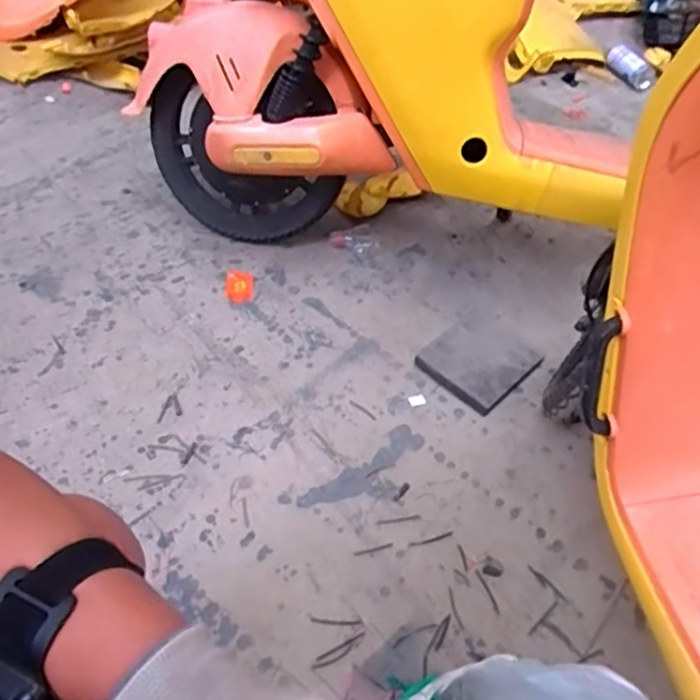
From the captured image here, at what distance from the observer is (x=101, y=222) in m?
1.338

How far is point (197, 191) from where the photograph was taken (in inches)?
51.90

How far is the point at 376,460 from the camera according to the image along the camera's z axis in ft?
3.244

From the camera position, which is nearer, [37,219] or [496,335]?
[496,335]

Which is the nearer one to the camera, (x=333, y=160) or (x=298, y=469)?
(x=298, y=469)

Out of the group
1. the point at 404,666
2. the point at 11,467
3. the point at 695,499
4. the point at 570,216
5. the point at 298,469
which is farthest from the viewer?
the point at 570,216

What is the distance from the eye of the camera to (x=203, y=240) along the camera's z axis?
52.10 inches

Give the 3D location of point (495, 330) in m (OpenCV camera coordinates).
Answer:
(0.269, -0.033, 1.194)

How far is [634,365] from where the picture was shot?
64.4 cm

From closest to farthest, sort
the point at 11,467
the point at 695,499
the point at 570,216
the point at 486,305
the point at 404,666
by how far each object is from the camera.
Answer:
the point at 11,467
the point at 695,499
the point at 404,666
the point at 570,216
the point at 486,305

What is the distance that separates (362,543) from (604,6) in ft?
7.061

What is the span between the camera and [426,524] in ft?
3.031

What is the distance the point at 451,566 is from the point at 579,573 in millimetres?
186

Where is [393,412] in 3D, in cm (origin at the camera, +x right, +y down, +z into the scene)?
(7.1, 10.9, 106.0)

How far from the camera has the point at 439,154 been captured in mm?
1078

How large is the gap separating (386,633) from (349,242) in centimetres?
80.5

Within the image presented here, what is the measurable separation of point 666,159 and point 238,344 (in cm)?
77.0

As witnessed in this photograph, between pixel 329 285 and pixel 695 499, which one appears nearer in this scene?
pixel 695 499

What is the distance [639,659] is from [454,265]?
797 mm

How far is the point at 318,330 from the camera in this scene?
3.867 feet

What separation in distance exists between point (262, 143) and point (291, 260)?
0.860ft

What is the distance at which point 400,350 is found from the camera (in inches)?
45.28

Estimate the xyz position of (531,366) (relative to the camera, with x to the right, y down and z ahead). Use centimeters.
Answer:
(32.2, 3.4, 113.7)
